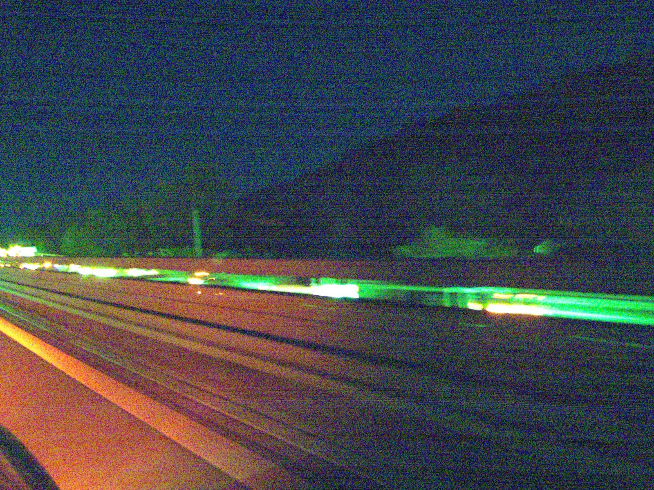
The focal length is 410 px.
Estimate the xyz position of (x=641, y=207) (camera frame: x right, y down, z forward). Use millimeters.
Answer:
(25710, -2989, 32690)

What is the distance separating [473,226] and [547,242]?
36.2 meters

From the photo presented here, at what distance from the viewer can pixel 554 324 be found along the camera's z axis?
2082 mm

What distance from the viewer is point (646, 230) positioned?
3631cm

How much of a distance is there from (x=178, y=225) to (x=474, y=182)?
57652 millimetres

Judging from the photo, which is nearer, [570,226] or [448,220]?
[448,220]

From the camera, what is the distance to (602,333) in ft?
6.31

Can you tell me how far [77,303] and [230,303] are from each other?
9454mm

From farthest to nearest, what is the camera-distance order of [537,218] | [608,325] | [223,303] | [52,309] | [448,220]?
[537,218] → [448,220] → [223,303] → [52,309] → [608,325]

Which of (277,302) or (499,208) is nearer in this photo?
(277,302)

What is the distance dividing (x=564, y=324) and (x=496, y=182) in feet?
136

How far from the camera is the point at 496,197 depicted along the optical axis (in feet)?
129

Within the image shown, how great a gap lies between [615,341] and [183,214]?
81.2 meters

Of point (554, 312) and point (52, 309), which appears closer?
point (554, 312)

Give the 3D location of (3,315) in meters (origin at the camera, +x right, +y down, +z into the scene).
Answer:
(-7.95, 1.69, 10.21)

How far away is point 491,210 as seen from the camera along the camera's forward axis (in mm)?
38153

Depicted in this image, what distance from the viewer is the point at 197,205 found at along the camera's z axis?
76.8 metres

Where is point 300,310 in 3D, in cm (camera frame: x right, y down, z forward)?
(-135, 330, 2101)

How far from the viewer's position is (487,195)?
1476 inches

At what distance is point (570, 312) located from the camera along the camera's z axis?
2138mm

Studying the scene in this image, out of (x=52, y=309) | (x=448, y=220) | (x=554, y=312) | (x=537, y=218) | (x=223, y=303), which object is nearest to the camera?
(x=554, y=312)

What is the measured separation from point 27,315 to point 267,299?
13.7m

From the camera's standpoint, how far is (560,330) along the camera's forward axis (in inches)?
80.0
